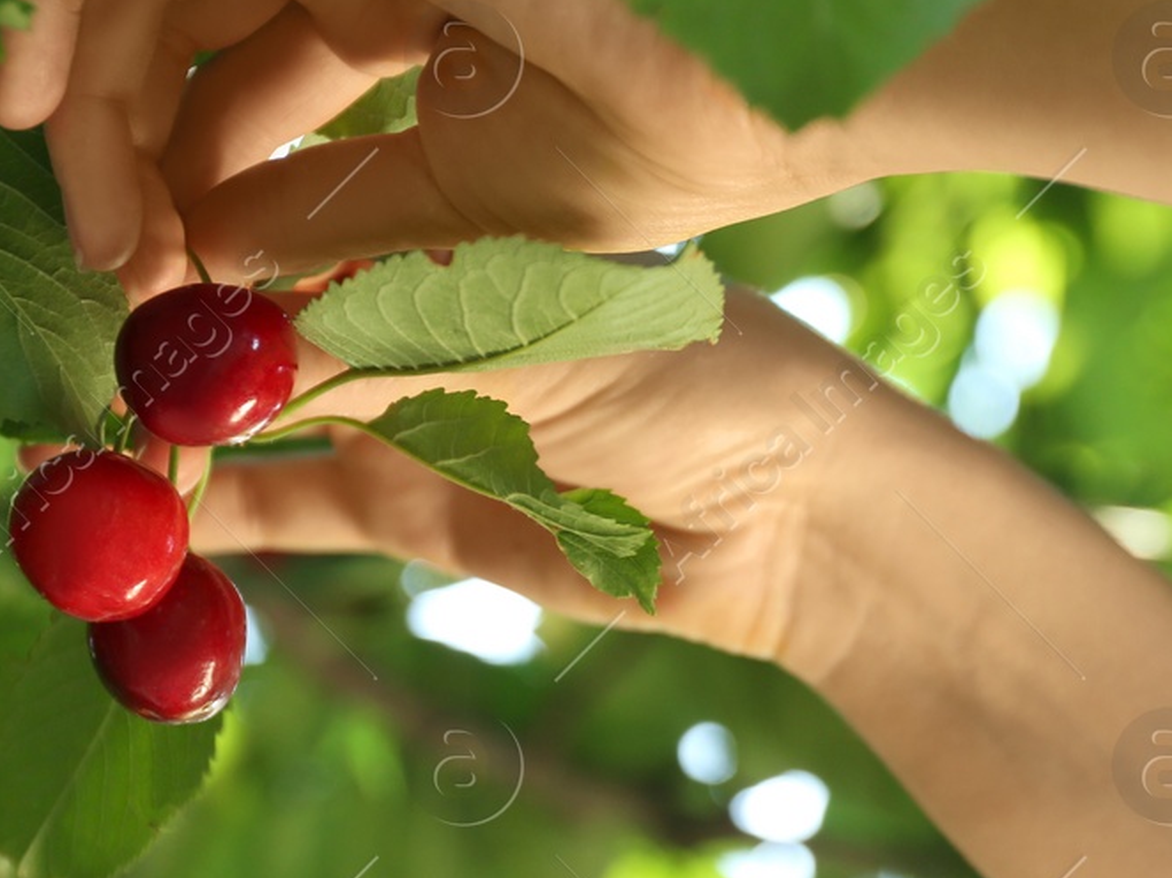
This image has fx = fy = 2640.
(1) How long is the cluster of cherries?
Solution: About 5.5cm
(2) need width of the ripe red cherry at pixel 176,648
Solution: About 2.1cm
(3) Find the real distance, not the image one, between the cluster of cherries at pixel 142,516 and the ripe red cherry at pixel 176,648.
Solution: About 1.9cm
